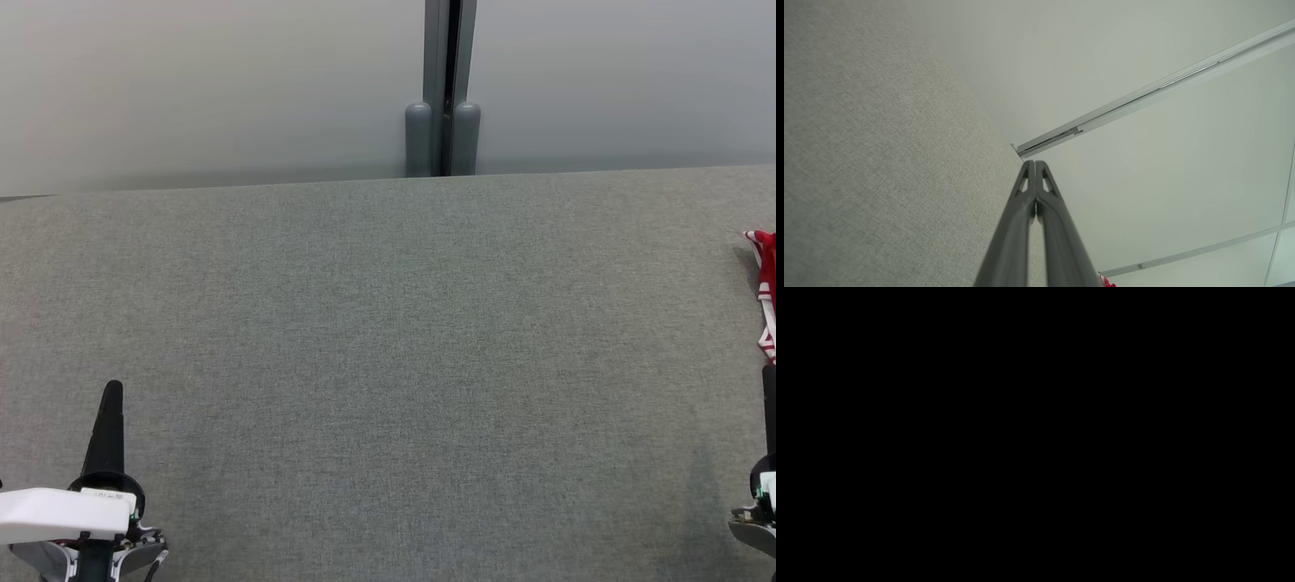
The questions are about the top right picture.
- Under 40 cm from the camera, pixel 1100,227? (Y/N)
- N.
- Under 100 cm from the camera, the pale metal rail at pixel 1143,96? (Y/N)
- Y.
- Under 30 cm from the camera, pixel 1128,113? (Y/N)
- N.
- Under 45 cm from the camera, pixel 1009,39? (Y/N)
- N.
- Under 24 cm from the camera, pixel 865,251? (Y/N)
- Y.
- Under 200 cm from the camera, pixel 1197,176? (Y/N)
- Y.
